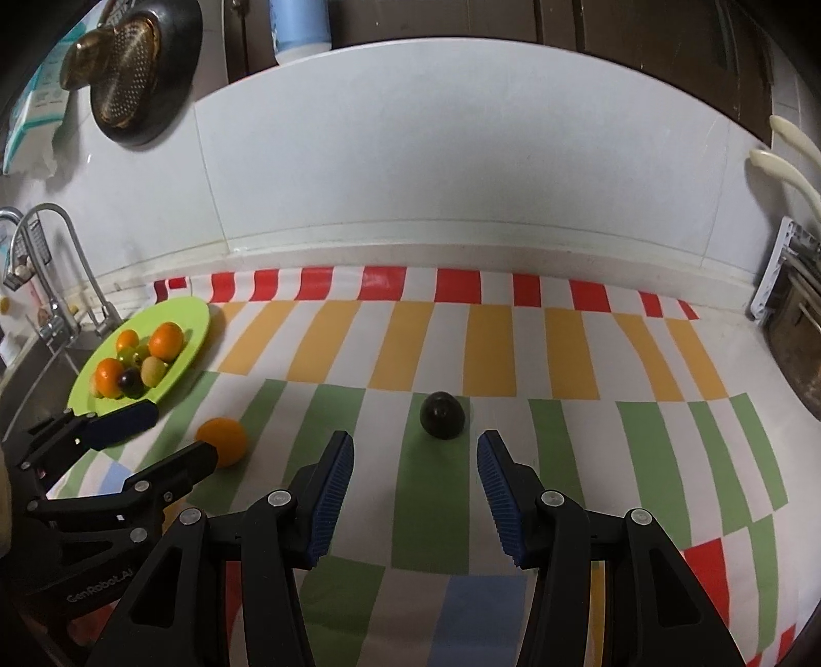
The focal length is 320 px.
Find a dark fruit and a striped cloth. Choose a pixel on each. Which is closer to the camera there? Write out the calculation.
Dark fruit: pixel (443, 413), depth ≈ 17.3 cm
Striped cloth: pixel (600, 385), depth ≈ 20.4 cm
Compare the depths: 17.3 < 20.4
Closer: dark fruit
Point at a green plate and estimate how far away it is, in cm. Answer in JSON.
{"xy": [189, 311], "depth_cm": 28.7}
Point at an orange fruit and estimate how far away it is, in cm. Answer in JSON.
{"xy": [223, 434], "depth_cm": 16.1}
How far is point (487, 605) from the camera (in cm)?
11.0
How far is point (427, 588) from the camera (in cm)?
11.9
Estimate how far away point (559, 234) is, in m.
0.28
